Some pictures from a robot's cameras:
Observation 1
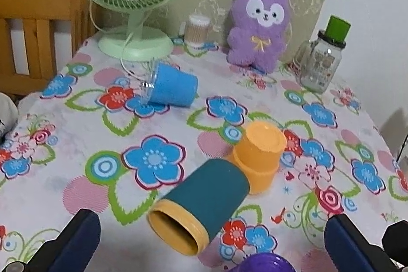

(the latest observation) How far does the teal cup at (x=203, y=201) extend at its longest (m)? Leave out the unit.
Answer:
0.117
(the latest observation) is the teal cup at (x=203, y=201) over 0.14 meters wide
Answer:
no
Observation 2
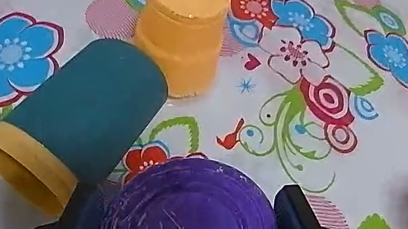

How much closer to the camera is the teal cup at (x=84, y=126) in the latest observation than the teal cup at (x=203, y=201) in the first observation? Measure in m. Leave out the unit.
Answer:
0.053
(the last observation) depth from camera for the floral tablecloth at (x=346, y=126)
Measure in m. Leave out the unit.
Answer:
0.311
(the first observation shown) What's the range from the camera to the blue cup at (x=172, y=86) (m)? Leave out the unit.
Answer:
0.413
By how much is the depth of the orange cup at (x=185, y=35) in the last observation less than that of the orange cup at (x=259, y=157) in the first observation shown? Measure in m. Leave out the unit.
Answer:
0.058
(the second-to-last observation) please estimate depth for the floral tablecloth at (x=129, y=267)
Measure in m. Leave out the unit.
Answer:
0.240
